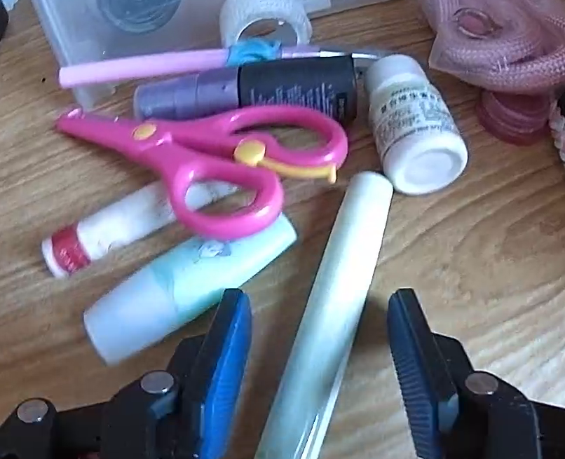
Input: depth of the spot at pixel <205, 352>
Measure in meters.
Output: 0.089 meters
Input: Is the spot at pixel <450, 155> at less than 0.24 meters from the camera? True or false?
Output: true
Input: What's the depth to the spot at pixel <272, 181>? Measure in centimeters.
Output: 12.2 centimeters
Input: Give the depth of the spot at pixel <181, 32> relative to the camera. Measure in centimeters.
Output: 17.9 centimeters
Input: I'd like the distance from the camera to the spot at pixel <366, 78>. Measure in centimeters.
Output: 15.7 centimeters
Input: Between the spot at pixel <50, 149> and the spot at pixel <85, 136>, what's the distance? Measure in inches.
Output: 1.0 inches
